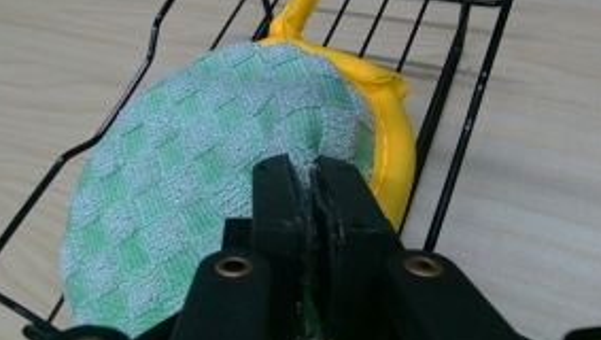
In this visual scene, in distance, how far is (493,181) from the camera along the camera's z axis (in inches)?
7.80

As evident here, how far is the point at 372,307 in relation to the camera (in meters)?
0.079

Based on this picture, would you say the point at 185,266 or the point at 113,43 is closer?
the point at 185,266

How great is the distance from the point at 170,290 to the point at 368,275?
0.181 ft

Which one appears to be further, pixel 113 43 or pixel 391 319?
pixel 113 43

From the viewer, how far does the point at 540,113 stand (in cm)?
20.9

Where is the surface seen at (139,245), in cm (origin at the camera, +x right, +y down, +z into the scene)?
(-4.5, 2.1, 12.4)

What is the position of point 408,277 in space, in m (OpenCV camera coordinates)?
(0.016, 0.016, 0.071)

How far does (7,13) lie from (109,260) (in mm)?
304

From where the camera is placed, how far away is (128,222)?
0.429 ft

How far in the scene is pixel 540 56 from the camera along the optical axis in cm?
22.3

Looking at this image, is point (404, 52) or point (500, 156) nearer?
point (500, 156)

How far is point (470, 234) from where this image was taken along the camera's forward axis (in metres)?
0.189

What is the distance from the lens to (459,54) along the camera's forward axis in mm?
230

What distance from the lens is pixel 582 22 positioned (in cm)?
22.7

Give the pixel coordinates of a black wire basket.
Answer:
(94, 139)

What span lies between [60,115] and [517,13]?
25.8 centimetres
